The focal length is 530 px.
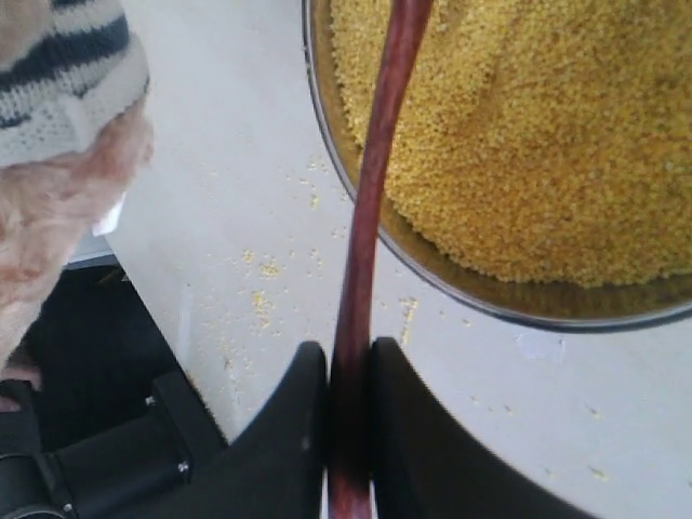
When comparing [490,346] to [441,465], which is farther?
[490,346]

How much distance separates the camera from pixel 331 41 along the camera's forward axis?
159mm

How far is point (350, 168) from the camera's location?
157 mm

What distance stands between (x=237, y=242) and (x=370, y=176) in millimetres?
263

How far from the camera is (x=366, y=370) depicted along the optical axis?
0.105 m

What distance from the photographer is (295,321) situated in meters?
0.322

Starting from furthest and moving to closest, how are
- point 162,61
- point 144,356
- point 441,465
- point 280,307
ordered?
point 144,356, point 162,61, point 280,307, point 441,465

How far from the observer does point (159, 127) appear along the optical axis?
16.78 inches

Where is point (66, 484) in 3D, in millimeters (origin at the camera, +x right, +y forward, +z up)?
(-207, 401, -185)

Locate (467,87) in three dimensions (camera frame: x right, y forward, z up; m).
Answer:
(0.033, 0.144, 0.040)

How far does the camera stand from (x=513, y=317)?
12.2 cm

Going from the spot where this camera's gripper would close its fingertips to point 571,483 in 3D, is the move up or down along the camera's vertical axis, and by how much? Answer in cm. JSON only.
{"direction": "down", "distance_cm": 5.5}

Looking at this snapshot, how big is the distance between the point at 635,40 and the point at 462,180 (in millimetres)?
50

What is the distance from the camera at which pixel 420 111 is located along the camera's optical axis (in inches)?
5.96

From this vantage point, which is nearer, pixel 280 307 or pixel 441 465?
pixel 441 465

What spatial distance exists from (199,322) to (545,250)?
35.6 cm

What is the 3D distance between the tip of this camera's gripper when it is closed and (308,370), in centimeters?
1.9

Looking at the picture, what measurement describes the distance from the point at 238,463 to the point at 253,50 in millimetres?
268

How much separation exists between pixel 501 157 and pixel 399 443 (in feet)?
0.275

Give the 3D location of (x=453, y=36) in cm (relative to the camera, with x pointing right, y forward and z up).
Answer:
(2.9, 14.2, 5.3)

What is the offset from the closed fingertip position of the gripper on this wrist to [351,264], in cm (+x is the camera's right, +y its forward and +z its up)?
(0.0, -1.1, 2.8)

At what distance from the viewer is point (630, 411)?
0.172 m

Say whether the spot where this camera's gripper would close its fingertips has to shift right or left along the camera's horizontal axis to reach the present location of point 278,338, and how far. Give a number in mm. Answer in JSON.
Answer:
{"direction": "left", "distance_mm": 43}

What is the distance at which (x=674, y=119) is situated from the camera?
0.363 feet

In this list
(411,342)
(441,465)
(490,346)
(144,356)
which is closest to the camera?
(441,465)

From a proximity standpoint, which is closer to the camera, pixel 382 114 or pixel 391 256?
pixel 382 114
